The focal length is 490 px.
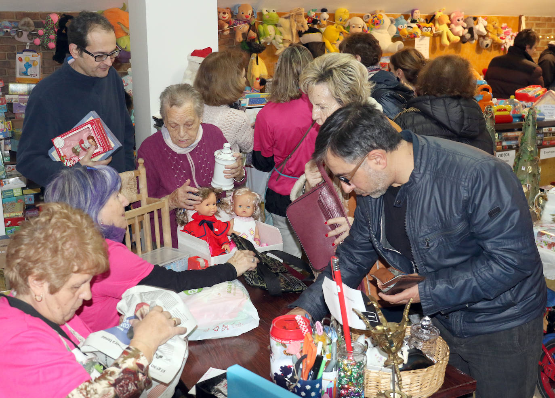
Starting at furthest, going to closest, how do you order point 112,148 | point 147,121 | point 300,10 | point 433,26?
point 433,26
point 300,10
point 147,121
point 112,148

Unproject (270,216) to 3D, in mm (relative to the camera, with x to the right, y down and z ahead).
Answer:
(-47, 122, 3465)

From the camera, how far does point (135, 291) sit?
1.57 metres

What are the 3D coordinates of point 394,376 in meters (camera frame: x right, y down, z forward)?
(0.31, 0.47, 1.31)

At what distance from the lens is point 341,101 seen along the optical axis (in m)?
2.25

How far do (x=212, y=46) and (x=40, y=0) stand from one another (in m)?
2.60

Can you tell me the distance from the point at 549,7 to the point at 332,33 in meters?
5.10

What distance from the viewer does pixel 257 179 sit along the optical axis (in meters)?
3.77

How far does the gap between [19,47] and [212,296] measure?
4.72m

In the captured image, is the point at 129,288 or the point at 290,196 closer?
the point at 129,288

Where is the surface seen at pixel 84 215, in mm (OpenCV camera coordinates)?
(-553, 46, 1408)

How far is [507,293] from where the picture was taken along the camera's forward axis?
64.9 inches

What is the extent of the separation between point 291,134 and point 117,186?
4.49 feet

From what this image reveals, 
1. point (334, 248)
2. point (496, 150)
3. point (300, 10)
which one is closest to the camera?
point (334, 248)

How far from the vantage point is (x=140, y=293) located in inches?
61.2

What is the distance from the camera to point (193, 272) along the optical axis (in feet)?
6.35

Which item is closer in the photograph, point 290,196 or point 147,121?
point 290,196

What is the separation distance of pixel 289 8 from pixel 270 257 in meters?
4.98

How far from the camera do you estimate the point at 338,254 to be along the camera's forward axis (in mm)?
1979

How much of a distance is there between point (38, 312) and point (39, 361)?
0.18m

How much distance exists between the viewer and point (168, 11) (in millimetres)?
3373

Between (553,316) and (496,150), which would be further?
(496,150)

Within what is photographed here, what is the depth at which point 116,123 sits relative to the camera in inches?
120
